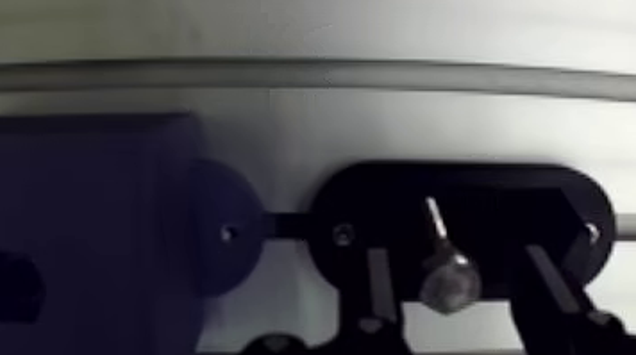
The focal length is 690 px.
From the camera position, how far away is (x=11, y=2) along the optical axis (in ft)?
0.70

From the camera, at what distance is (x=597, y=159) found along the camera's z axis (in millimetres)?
223

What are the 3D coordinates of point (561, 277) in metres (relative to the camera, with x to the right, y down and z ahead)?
(0.058, 0.024, 0.155)

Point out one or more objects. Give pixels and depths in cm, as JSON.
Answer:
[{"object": "slotted tabletop", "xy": [476, 9], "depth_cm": 21.6}, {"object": "black oval holder", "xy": [520, 204], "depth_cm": 21.1}, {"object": "grey block", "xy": [83, 334], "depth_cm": 15.7}]

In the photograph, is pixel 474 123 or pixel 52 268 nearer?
pixel 52 268

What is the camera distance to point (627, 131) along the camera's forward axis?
0.22 metres

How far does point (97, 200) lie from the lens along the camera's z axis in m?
0.15

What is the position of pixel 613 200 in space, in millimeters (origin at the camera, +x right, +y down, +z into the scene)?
(104, 7, 226)

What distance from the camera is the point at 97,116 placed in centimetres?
20.4

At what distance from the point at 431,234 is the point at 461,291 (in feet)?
0.08

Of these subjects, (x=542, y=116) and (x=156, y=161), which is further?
(x=542, y=116)

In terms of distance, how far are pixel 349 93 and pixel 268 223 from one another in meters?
0.05

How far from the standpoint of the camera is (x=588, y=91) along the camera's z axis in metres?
0.23

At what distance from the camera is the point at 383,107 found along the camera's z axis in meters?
0.22

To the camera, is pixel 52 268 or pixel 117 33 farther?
pixel 117 33

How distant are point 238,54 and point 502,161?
0.307ft

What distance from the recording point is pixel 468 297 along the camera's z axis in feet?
0.57
